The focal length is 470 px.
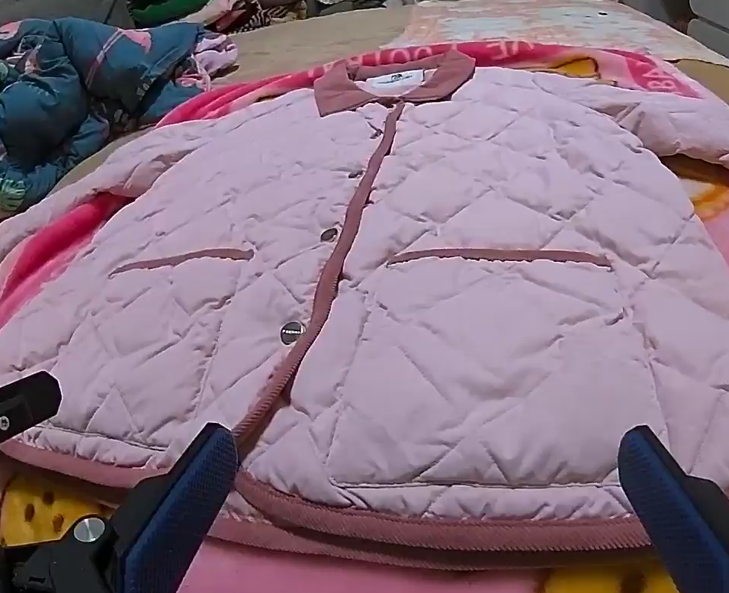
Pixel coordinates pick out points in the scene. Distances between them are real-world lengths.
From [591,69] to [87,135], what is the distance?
3.165 feet

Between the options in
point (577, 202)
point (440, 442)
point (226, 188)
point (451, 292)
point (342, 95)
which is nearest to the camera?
point (440, 442)

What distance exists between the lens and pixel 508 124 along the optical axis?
42.6 cm

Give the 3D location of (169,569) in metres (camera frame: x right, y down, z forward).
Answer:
(-0.040, 0.052, 0.074)

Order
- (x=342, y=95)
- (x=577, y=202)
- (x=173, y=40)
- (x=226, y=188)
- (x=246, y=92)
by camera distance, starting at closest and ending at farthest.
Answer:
(x=577, y=202) → (x=226, y=188) → (x=342, y=95) → (x=246, y=92) → (x=173, y=40)

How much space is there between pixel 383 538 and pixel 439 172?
0.288 metres

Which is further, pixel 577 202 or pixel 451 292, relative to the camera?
pixel 577 202

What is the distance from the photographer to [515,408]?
18.0 centimetres

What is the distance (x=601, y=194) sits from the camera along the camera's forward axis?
0.303m

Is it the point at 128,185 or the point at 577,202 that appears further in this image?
the point at 128,185

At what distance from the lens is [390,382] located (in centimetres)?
20.4

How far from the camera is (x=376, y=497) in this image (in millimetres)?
173

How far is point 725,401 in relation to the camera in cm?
15.4

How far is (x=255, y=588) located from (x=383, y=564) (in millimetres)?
63

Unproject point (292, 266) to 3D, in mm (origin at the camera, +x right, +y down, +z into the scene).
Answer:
(-47, -19, 304)

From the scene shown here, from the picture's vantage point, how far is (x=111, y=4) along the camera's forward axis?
159.6 cm

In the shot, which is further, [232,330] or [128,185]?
[128,185]

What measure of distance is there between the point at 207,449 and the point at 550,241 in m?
0.243

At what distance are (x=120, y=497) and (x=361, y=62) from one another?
71.9cm

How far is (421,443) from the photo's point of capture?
17.8 centimetres

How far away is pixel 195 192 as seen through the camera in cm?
44.7

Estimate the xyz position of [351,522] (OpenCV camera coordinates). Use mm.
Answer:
(-7, 90, 172)

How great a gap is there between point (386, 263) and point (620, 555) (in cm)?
21.0
